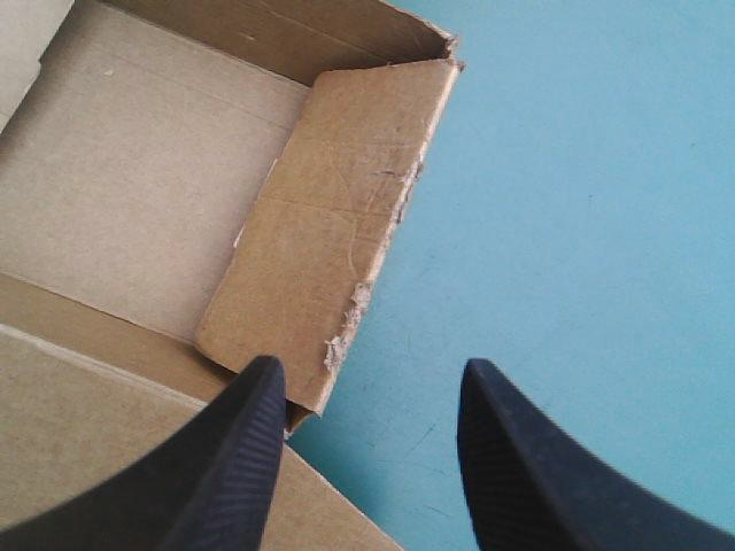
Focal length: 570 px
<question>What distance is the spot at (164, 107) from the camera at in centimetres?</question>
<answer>35</answer>
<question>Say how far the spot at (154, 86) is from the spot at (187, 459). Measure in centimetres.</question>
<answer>31</answer>
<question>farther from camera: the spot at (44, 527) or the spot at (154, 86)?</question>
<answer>spot at (154, 86)</answer>
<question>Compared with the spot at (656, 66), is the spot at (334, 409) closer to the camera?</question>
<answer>yes</answer>
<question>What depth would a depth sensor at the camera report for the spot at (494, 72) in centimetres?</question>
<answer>39</answer>
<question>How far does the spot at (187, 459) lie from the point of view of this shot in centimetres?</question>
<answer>8</answer>
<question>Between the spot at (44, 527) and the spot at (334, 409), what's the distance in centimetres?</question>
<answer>29</answer>
